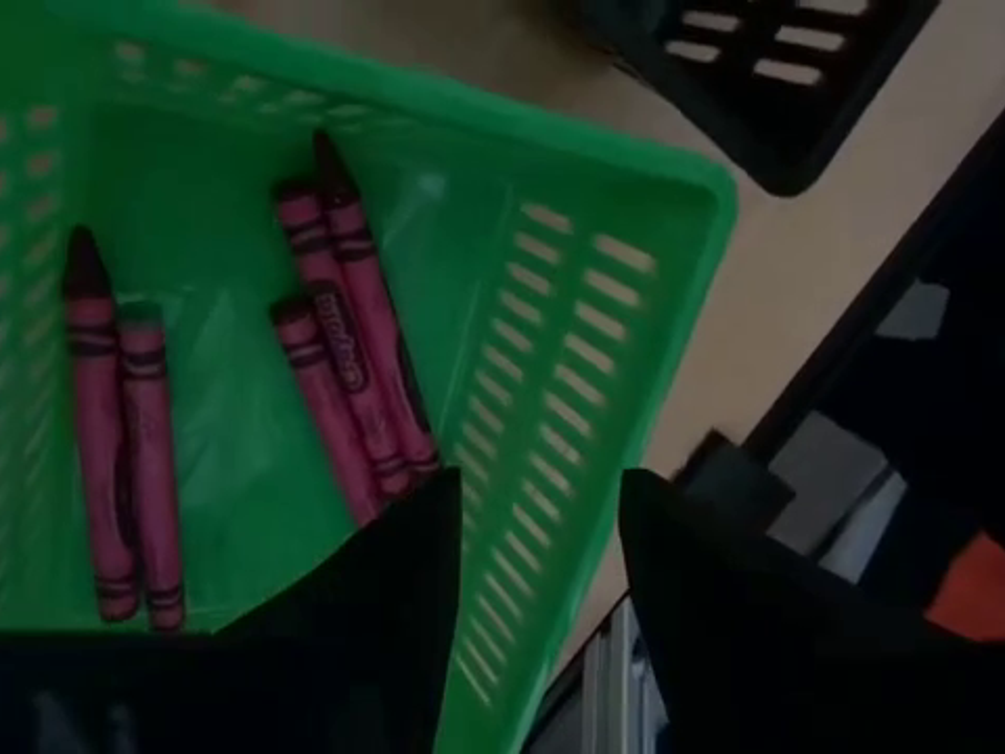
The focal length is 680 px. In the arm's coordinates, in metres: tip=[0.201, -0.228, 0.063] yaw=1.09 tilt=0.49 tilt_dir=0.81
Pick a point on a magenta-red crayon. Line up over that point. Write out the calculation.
Magenta-red crayon: at (292, 313)
Where the gripper would land: (411, 359)
Offset right in the image: about -0.025 m
Offset up in the image: about 0.015 m
Image right, in the arm's axes = (cos(yaw), sin(yaw)) = (cos(1.09), sin(1.09)) = (0.462, 0.887)
Image up, in the arm's axes = (-sin(yaw), cos(yaw)) = (-0.887, 0.462)
Move = offset right * image right + offset up * image up = -0.025 * (0.462, 0.887) + 0.015 * (-0.887, 0.462) = (-0.025, -0.015) m
Target = tip + move = (0.201, -0.228) + (-0.025, -0.015) = (0.176, -0.243) m
Length of the move = sqrt((-0.025)^2 + (-0.015)^2) = 0.029 m
Lined up to begin with (within 0.02 m)? 0.029 >= 0.02, so no
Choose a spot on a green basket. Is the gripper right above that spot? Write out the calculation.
Green basket: at (118, 116)
Where the gripper would land: (411, 359)
Offset right in the image: about -0.050 m
Offset up in the image: about 0.054 m
Image right, in the arm's axes = (cos(yaw), sin(yaw)) = (cos(1.09), sin(1.09)) = (0.462, 0.887)
Image up, in the arm's axes = (-sin(yaw), cos(yaw)) = (-0.887, 0.462)
Move = offset right * image right + offset up * image up = -0.050 * (0.462, 0.887) + 0.054 * (-0.887, 0.462) = (-0.071, -0.019) m
Target = tip + move = (0.201, -0.228) + (-0.071, -0.019) = (0.130, -0.247) m
Length of the move = sqrt((-0.071)^2 + (-0.019)^2) = 0.073 m
Lined up (within 0.02 m)? 0.073 >= 0.02, so no
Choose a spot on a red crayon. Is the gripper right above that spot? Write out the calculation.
Red crayon: at (86, 285)
Where the gripper would land: (411, 359)
Offset right in the image: about -0.061 m
Offset up in the image: about 0.027 m
Image right, in the arm's axes = (cos(yaw), sin(yaw)) = (cos(1.09), sin(1.09)) = (0.462, 0.887)
Image up, in the arm's axes = (-sin(yaw), cos(yaw)) = (-0.887, 0.462)
Move = offset right * image right + offset up * image up = -0.061 * (0.462, 0.887) + 0.027 * (-0.887, 0.462) = (-0.052, -0.042) m
Target = tip + move = (0.201, -0.228) + (-0.052, -0.042) = (0.149, -0.270) m
Length of the move = sqrt((-0.052)^2 + (-0.042)^2) = 0.067 m
Lined up (within 0.02 m)? 0.067 >= 0.02, so no
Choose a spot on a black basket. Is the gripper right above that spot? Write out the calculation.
Black basket: at (769, 70)
Where the gripper would land: (411, 359)
Offset right in the image: about 0.070 m
Offset up in the image: about 0.060 m
Image right, in the arm's axes = (cos(yaw), sin(yaw)) = (cos(1.09), sin(1.09)) = (0.462, 0.887)
Image up, in the arm's axes = (-sin(yaw), cos(yaw)) = (-0.887, 0.462)
Move = offset right * image right + offset up * image up = 0.070 * (0.462, 0.887) + 0.060 * (-0.887, 0.462) = (-0.021, 0.090) m
Target = tip + move = (0.201, -0.228) + (-0.021, 0.090) = (0.180, -0.138) m
Length of the move = sqrt((-0.021)^2 + 0.090^2) = 0.092 m
Lined up (within 0.02 m)? 0.092 >= 0.02, so no
